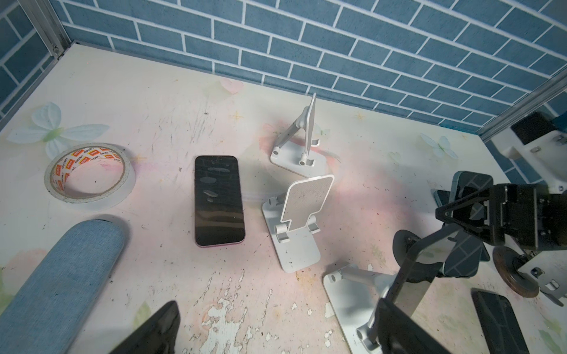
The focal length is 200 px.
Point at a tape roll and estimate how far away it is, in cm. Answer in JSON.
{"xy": [81, 154], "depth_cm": 28.6}
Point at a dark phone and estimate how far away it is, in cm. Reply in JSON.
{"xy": [219, 214], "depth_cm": 30.4}
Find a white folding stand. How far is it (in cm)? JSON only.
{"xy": [288, 210], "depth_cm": 25.8}
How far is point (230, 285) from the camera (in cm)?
27.1
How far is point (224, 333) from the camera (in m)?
0.245
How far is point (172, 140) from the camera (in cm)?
35.5
